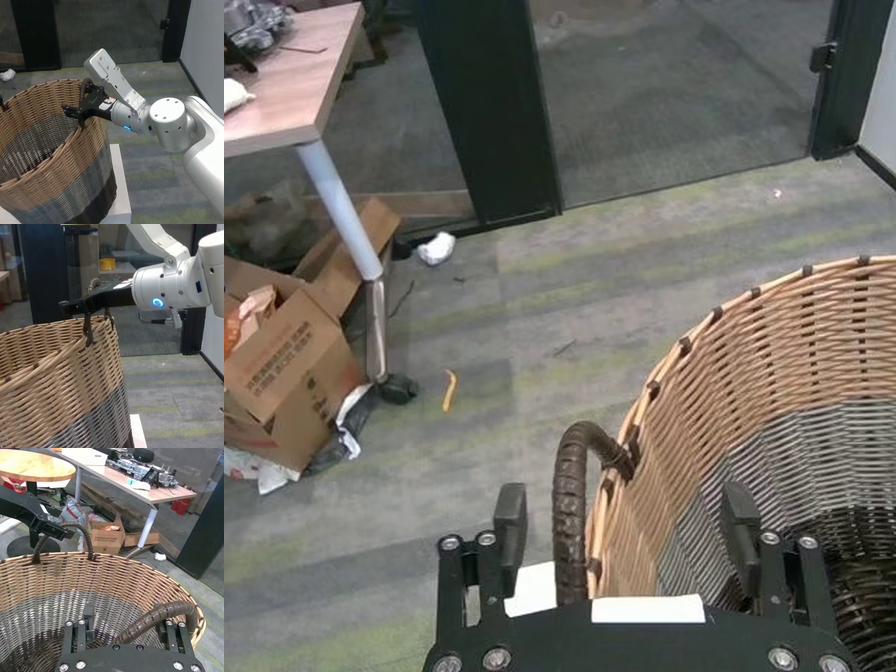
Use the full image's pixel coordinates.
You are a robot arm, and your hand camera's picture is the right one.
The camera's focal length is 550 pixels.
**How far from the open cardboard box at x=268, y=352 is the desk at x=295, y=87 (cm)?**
51.9 cm.

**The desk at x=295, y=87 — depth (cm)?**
97.7 cm.

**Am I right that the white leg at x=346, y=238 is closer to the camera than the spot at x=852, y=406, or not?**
No.

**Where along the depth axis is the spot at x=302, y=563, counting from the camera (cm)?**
116.4 cm.

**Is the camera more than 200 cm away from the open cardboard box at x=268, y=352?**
No.

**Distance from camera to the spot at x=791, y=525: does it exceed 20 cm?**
Yes.

